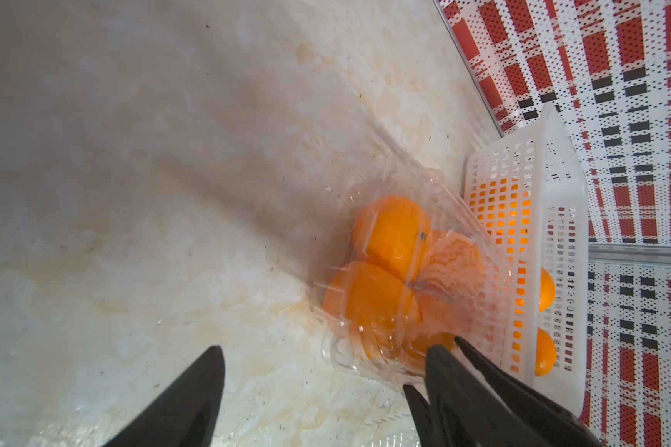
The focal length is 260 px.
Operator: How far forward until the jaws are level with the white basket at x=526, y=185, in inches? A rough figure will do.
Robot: around 9 in
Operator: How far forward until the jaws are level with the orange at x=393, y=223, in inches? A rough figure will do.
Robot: around 5 in
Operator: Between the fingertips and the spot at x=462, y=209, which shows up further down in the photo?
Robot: the fingertips
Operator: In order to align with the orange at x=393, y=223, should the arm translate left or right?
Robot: right
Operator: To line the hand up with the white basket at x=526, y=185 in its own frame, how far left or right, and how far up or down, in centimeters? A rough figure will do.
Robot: 24 cm right and 2 cm down
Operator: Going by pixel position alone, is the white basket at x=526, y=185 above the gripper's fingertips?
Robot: yes
